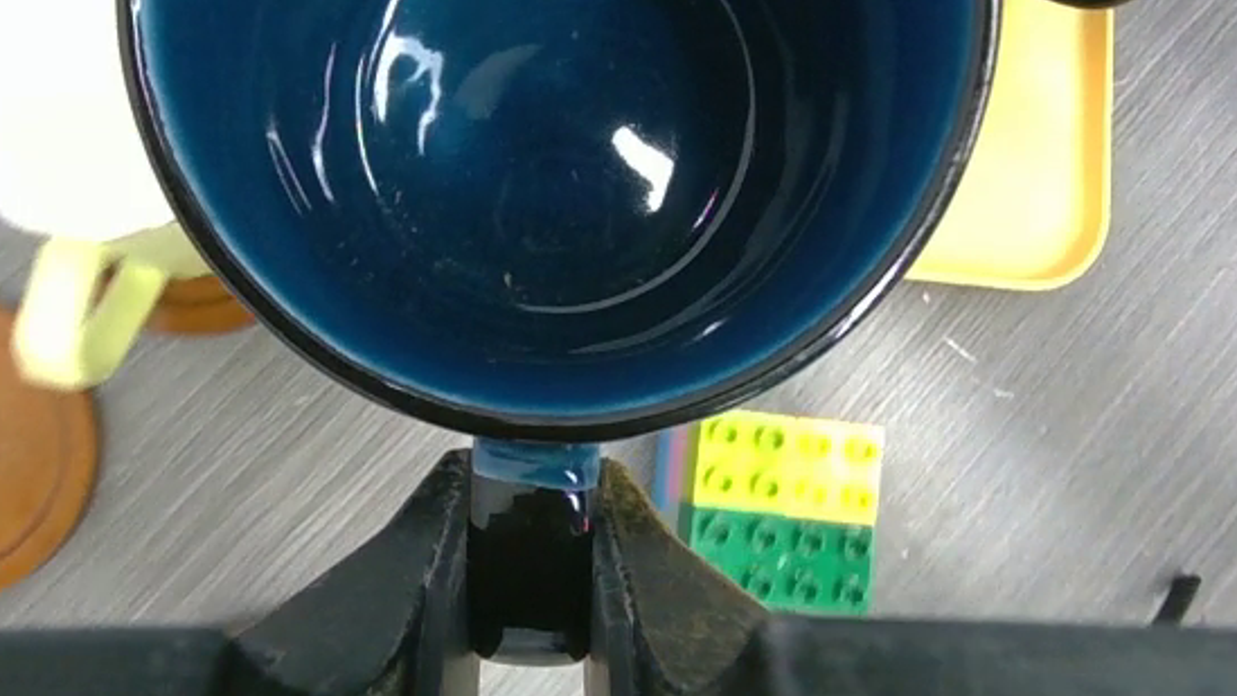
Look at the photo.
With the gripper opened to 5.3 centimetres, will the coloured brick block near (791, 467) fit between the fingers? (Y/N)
Y
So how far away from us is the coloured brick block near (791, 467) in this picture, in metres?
approximately 0.325 metres
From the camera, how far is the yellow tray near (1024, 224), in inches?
approximately 15.8 inches
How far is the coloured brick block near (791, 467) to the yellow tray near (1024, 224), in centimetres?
approximately 16.7 centimetres
